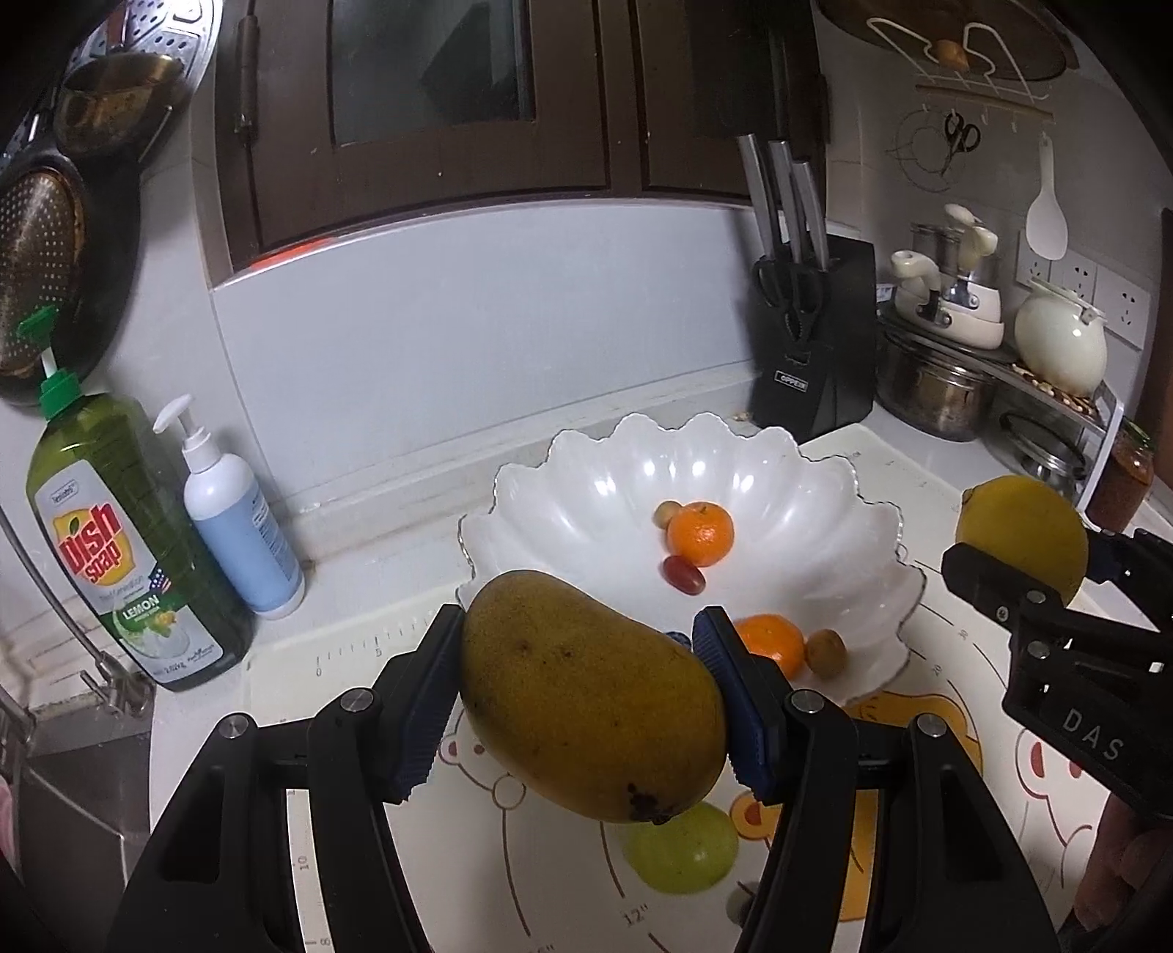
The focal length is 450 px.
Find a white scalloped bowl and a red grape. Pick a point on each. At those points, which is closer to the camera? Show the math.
White scalloped bowl: at (587, 484), depth ~ 34.9 cm
Red grape: at (684, 574), depth ~ 29.2 cm
Comparison: 29.2 < 34.9
Answer: red grape
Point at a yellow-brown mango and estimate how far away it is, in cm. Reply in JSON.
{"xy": [587, 697], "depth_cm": 8.4}
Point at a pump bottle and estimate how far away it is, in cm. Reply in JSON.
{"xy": [235, 514], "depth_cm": 24.1}
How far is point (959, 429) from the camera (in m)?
0.446
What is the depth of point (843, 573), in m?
0.273
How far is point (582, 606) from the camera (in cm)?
10.6
